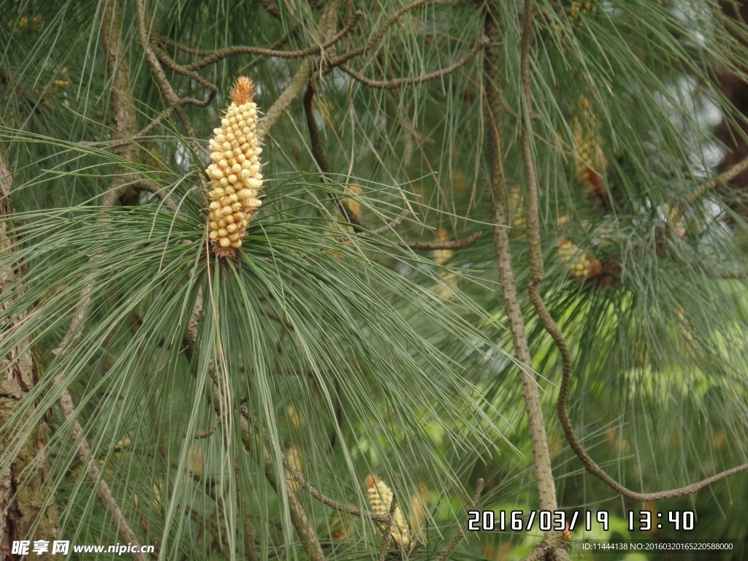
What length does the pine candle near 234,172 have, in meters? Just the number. 0.105
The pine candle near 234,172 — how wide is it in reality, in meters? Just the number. 0.032
